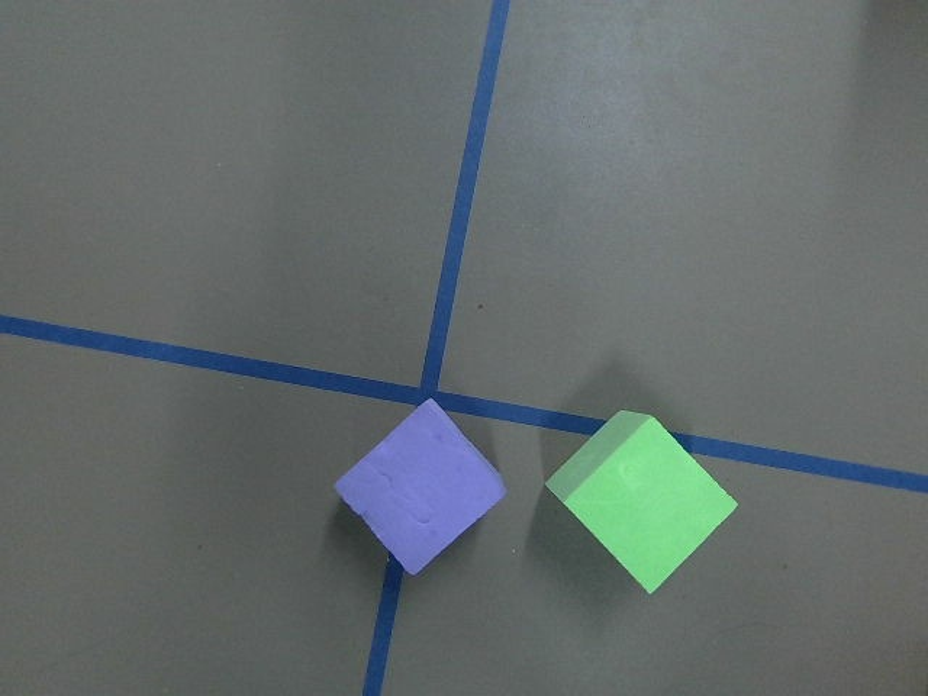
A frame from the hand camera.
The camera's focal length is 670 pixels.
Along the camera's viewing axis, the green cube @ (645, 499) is 318 mm out.
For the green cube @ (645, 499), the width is 77 mm.
